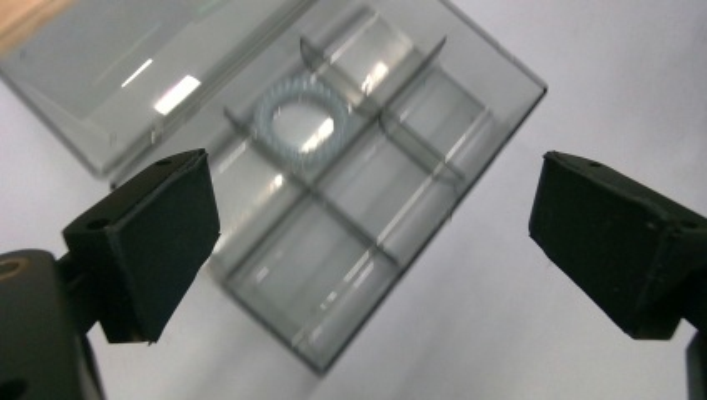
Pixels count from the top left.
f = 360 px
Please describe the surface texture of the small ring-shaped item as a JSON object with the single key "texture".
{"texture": "coiled or ridged"}
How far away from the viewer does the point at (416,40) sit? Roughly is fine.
It's about 24 cm away.
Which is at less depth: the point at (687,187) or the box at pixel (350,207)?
The box at pixel (350,207) is the nearer one.
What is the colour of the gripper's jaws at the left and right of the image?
Black
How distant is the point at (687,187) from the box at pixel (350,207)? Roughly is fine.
Looks like 23 cm.
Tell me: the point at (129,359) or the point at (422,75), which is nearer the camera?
That would be the point at (129,359).
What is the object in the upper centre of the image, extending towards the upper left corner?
A transparent compartment box with an open lid
